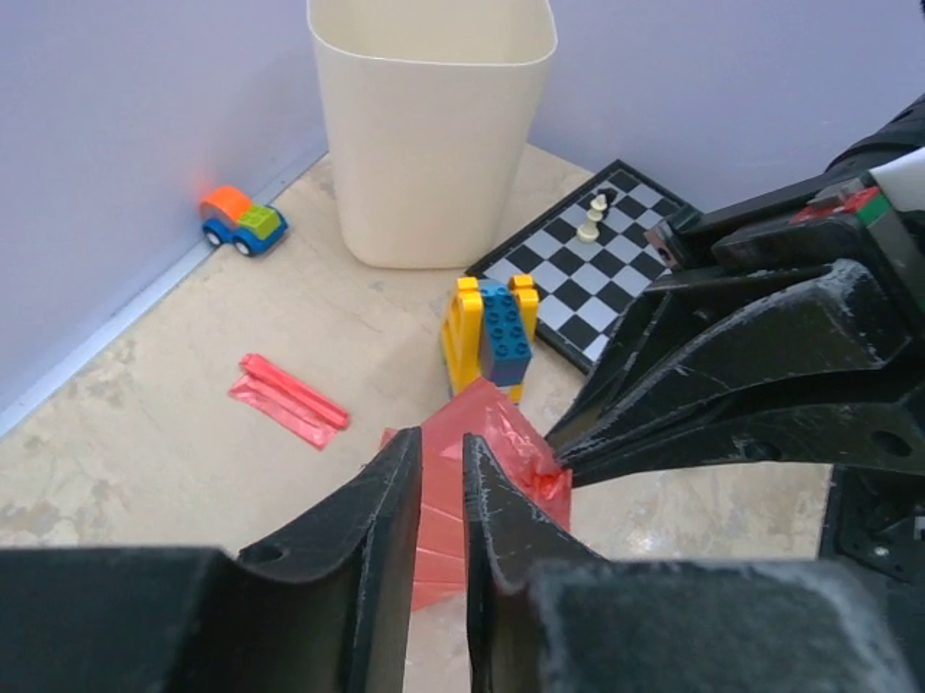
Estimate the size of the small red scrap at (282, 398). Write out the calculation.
Real span ≈ 11.0 cm
Edges: (244, 375), (336, 430)
Span in the image = sqrt((336 - 244)^2 + (430 - 375)^2) = 107 px
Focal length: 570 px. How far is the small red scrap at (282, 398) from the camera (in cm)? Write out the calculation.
Depth = focal length * real span / span in the image = 570 * 11.0 / 107 = 58.6 cm
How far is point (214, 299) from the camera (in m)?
0.603
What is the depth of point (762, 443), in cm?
15.2
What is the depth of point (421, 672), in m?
0.443
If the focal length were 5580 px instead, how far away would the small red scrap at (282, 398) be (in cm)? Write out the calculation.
Depth = focal length * real span / span in the image = 5580 * 11.0 / 107 = 573.6 cm
